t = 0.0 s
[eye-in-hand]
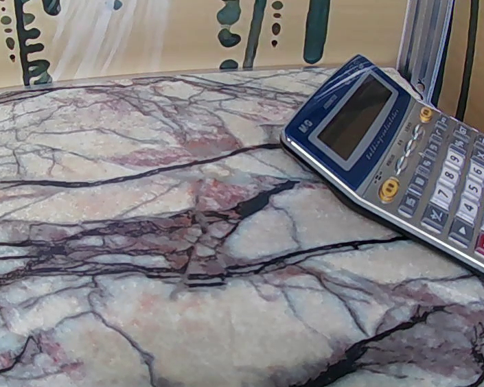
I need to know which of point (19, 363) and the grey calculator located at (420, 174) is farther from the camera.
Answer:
The grey calculator located at (420, 174) is further away.
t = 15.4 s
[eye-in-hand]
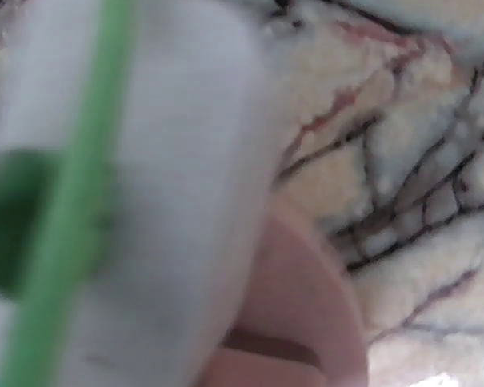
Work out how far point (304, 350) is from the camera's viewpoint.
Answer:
It's roughly 10.9 centimetres from the lens.
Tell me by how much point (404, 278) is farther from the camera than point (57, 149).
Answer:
Just about 7.8 centimetres.
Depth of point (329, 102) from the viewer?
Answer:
Looks like 13.7 centimetres.
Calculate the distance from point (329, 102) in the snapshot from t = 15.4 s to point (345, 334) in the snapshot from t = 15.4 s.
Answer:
Around 6.0 centimetres, point to point.
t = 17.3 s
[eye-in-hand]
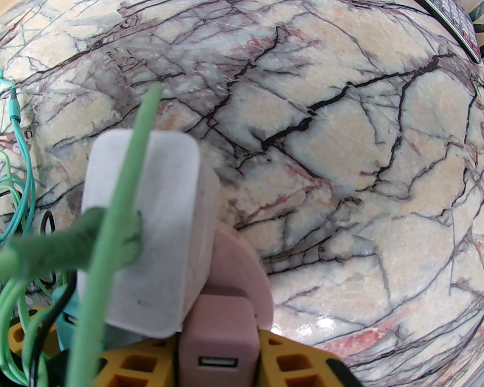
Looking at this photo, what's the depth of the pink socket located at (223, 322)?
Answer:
Approximately 7.4 centimetres.
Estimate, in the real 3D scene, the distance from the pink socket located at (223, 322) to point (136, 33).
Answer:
Estimated: 19.5 centimetres.
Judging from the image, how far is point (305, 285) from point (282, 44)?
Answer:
Looks like 15.8 centimetres.
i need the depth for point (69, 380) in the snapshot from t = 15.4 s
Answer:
6.6 centimetres.
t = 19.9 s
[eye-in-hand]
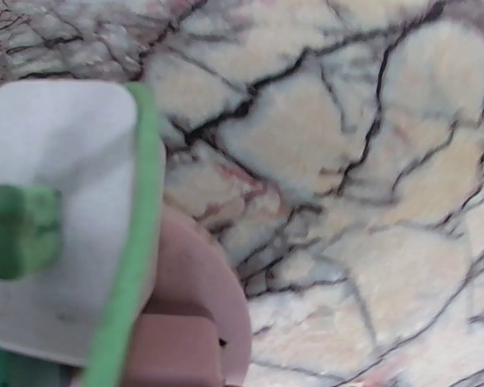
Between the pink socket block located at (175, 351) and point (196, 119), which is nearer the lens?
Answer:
Going with the pink socket block located at (175, 351).
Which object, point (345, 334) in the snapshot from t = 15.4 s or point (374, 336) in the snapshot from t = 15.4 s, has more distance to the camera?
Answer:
Point (374, 336) in the snapshot from t = 15.4 s lies farther out.
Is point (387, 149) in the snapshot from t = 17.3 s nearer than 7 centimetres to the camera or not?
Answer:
No.
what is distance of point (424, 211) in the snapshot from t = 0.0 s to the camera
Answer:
Roughly 25.7 centimetres.
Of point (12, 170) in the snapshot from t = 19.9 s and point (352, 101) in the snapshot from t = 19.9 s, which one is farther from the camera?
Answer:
point (352, 101) in the snapshot from t = 19.9 s
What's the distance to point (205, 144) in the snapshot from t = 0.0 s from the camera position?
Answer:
Roughly 33.0 centimetres.
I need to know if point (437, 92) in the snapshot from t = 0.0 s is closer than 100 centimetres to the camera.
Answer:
Yes.
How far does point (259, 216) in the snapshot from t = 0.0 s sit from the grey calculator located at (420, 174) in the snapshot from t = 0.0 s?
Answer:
Around 10.6 centimetres, point to point.
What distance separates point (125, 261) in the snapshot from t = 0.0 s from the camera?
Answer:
Somewhere near 24.7 centimetres.
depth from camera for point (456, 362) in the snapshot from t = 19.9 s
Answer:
Depth: 19.7 centimetres.
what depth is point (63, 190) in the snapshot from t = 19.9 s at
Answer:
Roughly 6.5 centimetres.
